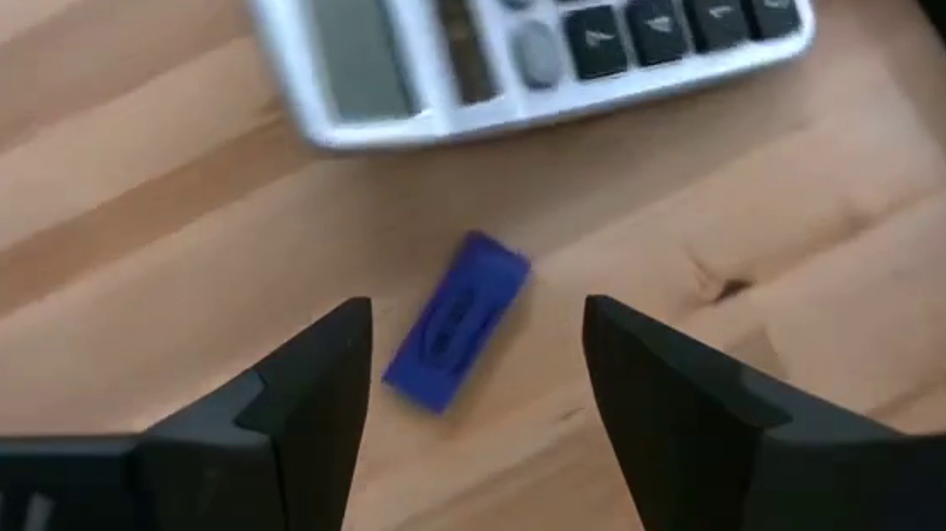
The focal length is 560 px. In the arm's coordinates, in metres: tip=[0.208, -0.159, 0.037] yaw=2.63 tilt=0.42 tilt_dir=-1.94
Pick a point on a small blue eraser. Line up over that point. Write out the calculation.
Small blue eraser: at (456, 321)
Where the gripper would land: (481, 298)
Gap right in the image ≈ -0.007 m
Gap up in the image ≈ -0.006 m
Image right, in the arm's axes = (cos(yaw), sin(yaw)) = (cos(2.63), sin(2.63)) = (-0.872, 0.490)
Image up, in the arm's axes = (-sin(yaw), cos(yaw)) = (-0.490, -0.872)
Move = gap right * image right + gap up * image up = -0.007 * (-0.872, 0.490) + (-0.006) * (-0.490, -0.872) = (0.009, 0.002) m
Goal = tip + move = (0.208, -0.159) + (0.009, 0.002) = (0.217, -0.157) m
Length of the move = sqrt(0.009^2 + 0.002^2) = 0.009 m
Lined up already (within 0.02 m)? 0.009 < 0.02, so yes
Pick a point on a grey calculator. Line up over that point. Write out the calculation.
Grey calculator: at (516, 9)
Where the gripper would land: (481, 298)
Gap right in the image ≈ 0.009 m
Gap up in the image ≈ 0.072 m
Image right, in the arm's axes = (cos(yaw), sin(yaw)) = (cos(2.63), sin(2.63)) = (-0.872, 0.490)
Image up, in the arm's axes = (-sin(yaw), cos(yaw)) = (-0.490, -0.872)
Move = gap right * image right + gap up * image up = 0.009 * (-0.872, 0.490) + 0.072 * (-0.490, -0.872) = (-0.043, -0.058) m
Goal = tip + move = (0.208, -0.159) + (-0.043, -0.058) = (0.165, -0.217) m
Length of the move = sqrt((-0.043)^2 + (-0.058)^2) = 0.072 m
Lined up already (within 0.02 m)? 0.072 >= 0.02, so no
